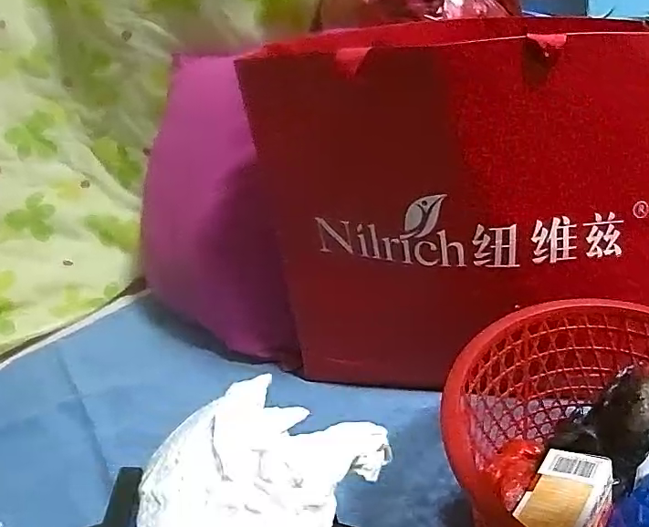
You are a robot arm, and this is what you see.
Input: Give me the depth of the pink cushion at pixel (204, 243).
Output: ~60.3 cm.
Input: the surface at (357, 131) further than 50 cm from cam
Return a boolean.
Output: False
Input: What's the range from the camera to the crumpled white paper wad at pixel (245, 525)?
Output: ~9.0 cm.
Input: Estimate the distance from the camera to the orange carton at pixel (564, 493).
Output: ~29.7 cm.
Input: Ranking the red paper bag at pixel (470, 189) and the blue blanket at pixel (32, 470) by distance from the camera, which comes out farther?
Output: The blue blanket.
